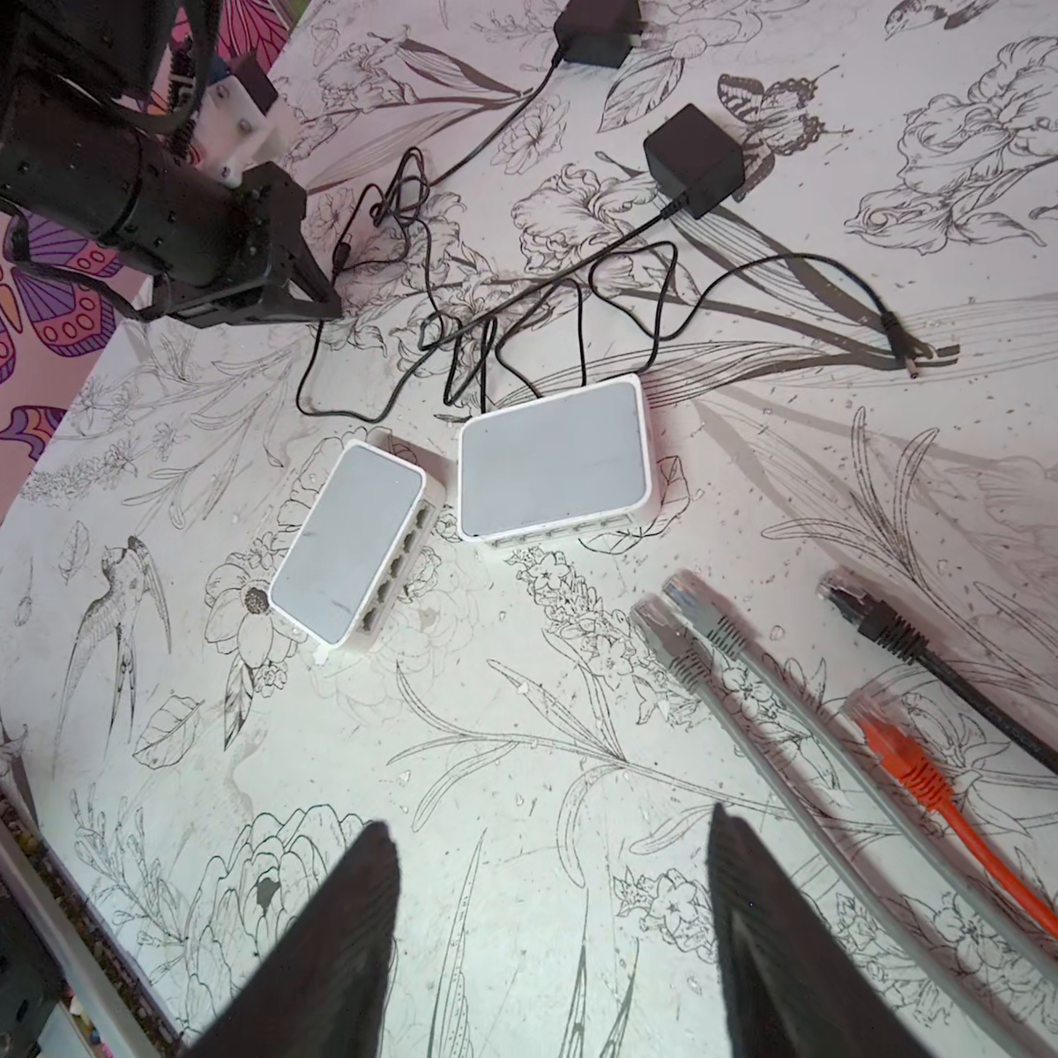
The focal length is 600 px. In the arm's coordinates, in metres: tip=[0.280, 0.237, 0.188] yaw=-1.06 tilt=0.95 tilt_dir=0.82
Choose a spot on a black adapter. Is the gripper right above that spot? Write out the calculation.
Black adapter: pixel (697, 167)
Spot straight below the gripper: (709, 821)
Error right in the picture ≈ 0.033 m (as if seen from straight overhead; perspective puts the point's pixel left of the landing spot)
Error up in the picture ≈ 0.302 m
Picture right, in the arm's axes = (cos(yaw), sin(yaw)) = (cos(-1.06), sin(-1.06)) = (0.489, -0.872)
Picture up, in the arm's axes = (-sin(yaw), cos(yaw)) = (0.872, 0.489)
Move = error right * picture right + error up * picture up = 0.033 * (0.489, -0.872) + 0.302 * (0.872, 0.489) = (0.279, 0.119) m
Target = tip + move = (0.280, 0.237) + (0.279, 0.119) = (0.559, 0.356) m
Length of the move = sqrt(0.279^2 + 0.119^2) = 0.303 m
Lined up (within 0.02 m)? 0.303 >= 0.02, so no
